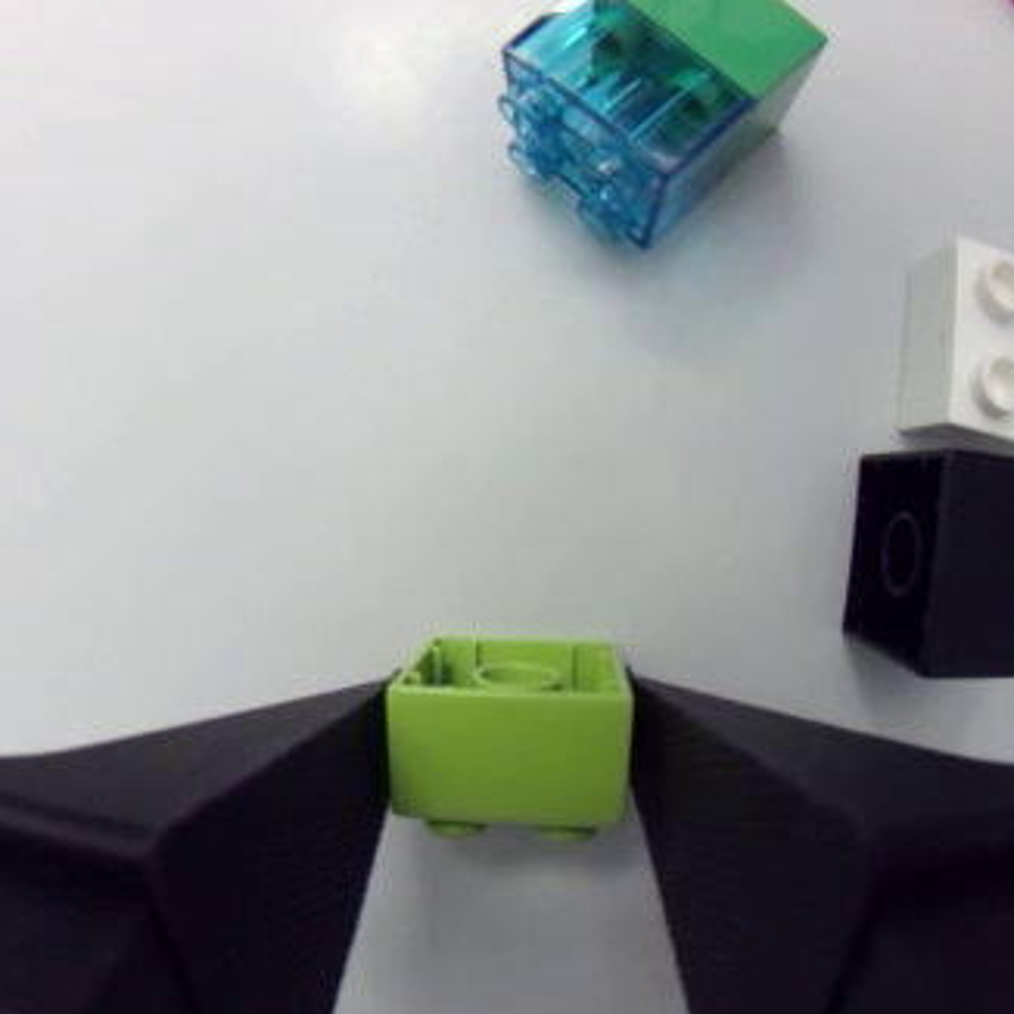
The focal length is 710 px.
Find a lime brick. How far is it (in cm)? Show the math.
Position in the image: (508, 723)
Endpoints: (388, 731), (631, 741)
Span in pixels = √((631 − 388)² + (741 − 731)²) = 243 px
Actual span ≈ 3.1 cm
Distance from the camera = focal length × actual span / span in pixels = 710 × 3.1 / 243 = 9.1 cm
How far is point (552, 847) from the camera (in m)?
0.118
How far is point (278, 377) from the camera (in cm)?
11.9
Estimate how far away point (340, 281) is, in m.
0.117
